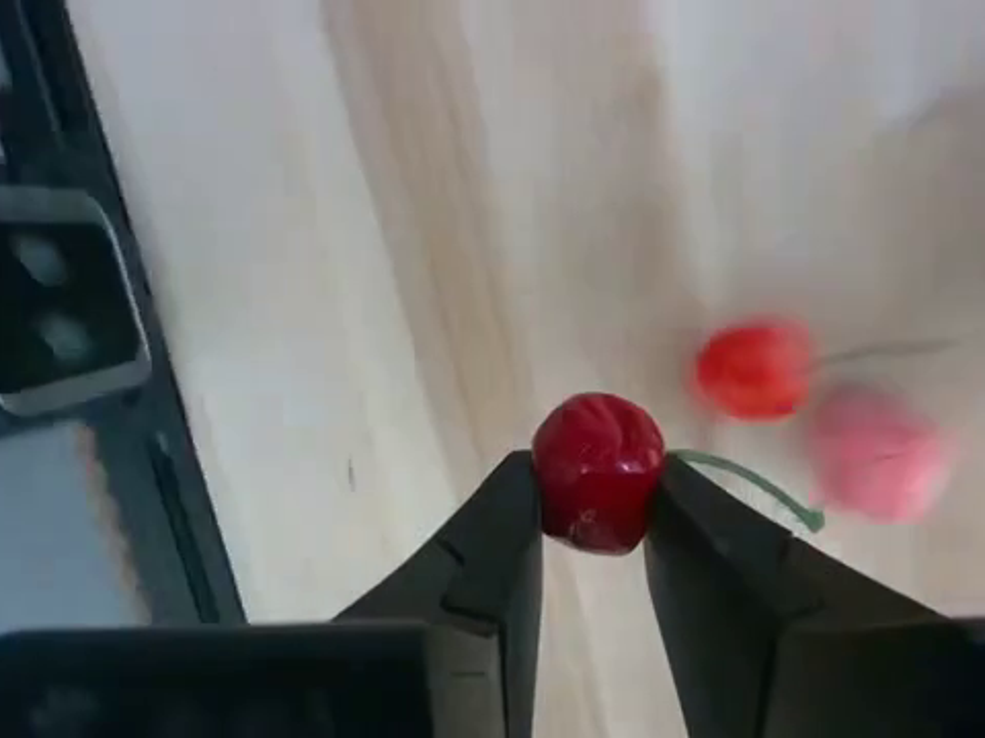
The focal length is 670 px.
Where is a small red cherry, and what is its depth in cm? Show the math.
Position in the image: (596, 470)
Opposite edges: (574, 546), (612, 394)
Size in pixels = √((612 - 574)² + (546 - 394)²) = 157 px
Physical size ≈ 2.3 cm
Depth = focal length · physical size / size in pixels = 670 · 2.3 / 157 = 9.8 cm
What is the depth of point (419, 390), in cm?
17.5
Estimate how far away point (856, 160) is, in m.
0.155
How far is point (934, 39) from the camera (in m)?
0.149
